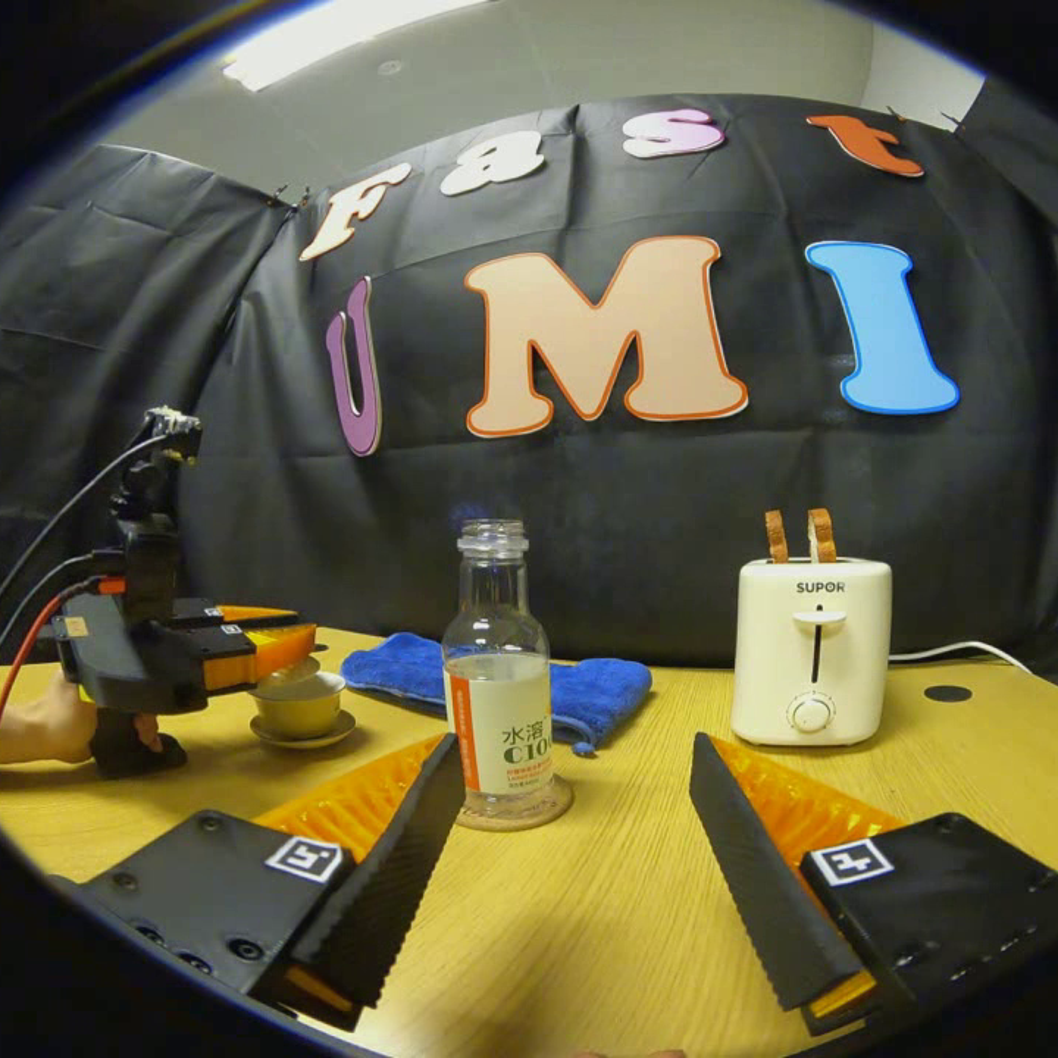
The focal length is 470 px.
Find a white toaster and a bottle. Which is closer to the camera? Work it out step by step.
White toaster: pixel (814, 604), depth ≈ 32.0 cm
Bottle: pixel (494, 648), depth ≈ 25.5 cm
Depths: 25.5 < 32.0
Closer: bottle
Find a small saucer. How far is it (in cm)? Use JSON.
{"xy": [344, 717], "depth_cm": 36.3}
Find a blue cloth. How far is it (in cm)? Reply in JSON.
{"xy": [598, 688], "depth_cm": 44.1}
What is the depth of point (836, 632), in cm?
31.3
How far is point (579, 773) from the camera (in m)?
0.332
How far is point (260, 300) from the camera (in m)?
0.786
